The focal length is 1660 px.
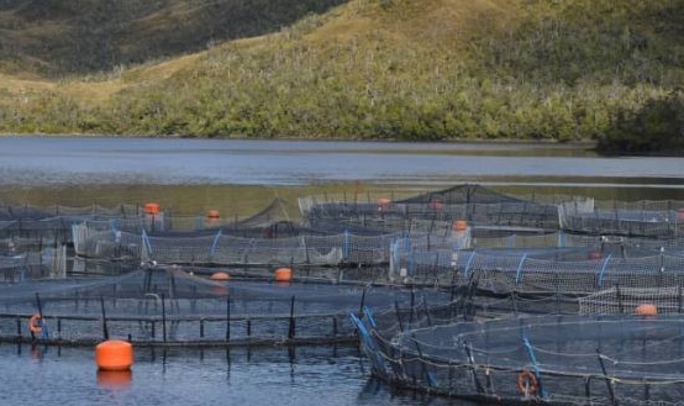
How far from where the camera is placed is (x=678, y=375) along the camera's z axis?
130 ft

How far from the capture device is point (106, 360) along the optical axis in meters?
43.2

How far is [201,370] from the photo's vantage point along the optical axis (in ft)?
145

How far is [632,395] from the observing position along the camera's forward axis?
38.4 m

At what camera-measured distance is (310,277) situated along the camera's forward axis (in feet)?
201

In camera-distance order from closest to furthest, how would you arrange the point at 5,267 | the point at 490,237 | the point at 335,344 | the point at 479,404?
the point at 479,404
the point at 335,344
the point at 5,267
the point at 490,237

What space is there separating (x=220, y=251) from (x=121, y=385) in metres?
21.5

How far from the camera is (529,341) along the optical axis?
139ft

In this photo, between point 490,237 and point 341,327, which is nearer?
point 341,327

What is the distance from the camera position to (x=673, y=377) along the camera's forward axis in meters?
39.2

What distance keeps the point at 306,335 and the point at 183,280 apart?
14.7 feet

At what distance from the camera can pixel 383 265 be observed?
64.2 meters

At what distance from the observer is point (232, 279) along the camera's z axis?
192 feet

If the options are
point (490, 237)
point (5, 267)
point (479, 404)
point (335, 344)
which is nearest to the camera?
point (479, 404)

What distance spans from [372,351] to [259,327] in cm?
634

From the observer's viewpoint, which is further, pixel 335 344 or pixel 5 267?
pixel 5 267

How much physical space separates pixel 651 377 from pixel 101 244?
32.2m

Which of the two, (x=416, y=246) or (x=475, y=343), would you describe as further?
(x=416, y=246)

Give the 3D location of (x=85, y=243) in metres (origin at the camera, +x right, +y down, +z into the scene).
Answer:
(-10.22, 1.62, 66.30)

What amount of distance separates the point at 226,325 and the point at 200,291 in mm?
2267

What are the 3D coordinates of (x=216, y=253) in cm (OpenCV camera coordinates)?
(-477, 193, 6328)

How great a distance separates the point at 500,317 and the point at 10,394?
568 inches

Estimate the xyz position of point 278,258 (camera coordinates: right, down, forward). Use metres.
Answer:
(-2.41, 2.11, 62.95)
